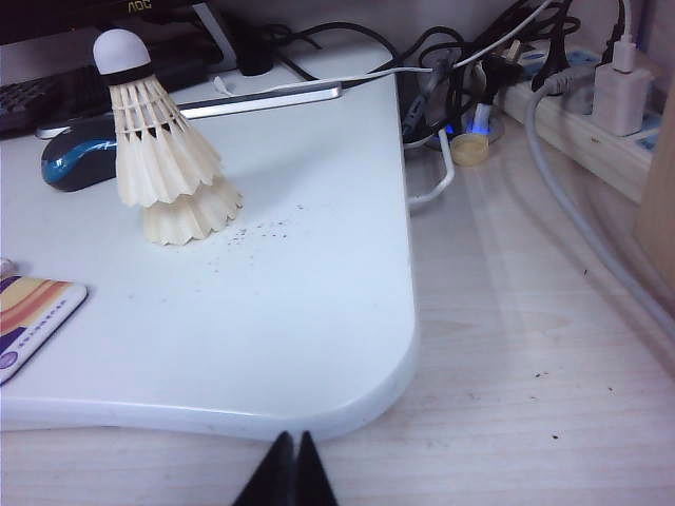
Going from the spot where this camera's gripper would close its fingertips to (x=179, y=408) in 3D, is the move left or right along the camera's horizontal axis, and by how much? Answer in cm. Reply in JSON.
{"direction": "left", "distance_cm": 5.6}

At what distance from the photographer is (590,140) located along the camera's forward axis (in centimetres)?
34.7

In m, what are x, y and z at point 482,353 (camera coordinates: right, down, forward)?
(0.073, 0.054, 0.252)

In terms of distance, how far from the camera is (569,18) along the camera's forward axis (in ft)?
1.438

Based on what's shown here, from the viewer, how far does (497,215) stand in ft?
1.122

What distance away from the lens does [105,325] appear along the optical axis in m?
0.239

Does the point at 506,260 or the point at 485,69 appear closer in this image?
the point at 506,260

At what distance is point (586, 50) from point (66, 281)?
1.560 feet

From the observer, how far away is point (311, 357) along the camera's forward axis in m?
0.198

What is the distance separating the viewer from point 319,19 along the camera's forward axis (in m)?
0.518

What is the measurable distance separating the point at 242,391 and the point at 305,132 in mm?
237

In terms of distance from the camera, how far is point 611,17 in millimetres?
447

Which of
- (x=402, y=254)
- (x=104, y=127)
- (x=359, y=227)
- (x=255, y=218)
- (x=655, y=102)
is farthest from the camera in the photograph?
(x=104, y=127)

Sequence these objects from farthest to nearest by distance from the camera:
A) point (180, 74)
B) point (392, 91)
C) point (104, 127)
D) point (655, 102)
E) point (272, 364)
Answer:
point (180, 74) → point (392, 91) → point (104, 127) → point (655, 102) → point (272, 364)

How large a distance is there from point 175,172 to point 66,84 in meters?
0.325

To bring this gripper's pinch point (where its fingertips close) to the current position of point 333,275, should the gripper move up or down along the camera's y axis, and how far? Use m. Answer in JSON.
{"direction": "up", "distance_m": 0.025}

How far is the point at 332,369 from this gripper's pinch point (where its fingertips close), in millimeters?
96

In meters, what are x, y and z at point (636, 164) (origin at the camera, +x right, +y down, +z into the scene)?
(0.186, -0.055, 0.306)

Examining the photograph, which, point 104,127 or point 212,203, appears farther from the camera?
point 104,127

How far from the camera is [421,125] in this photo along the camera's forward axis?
39.9 cm

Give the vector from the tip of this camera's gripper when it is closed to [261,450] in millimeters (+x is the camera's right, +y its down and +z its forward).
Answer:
(-31, 59, 137)

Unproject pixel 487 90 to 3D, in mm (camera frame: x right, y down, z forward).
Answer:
(131, -146, 436)

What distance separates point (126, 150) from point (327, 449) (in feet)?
0.615

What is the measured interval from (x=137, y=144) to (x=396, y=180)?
5.78 inches

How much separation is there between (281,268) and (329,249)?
2.7 centimetres

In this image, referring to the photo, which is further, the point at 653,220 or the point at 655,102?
the point at 655,102

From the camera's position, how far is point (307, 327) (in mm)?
212
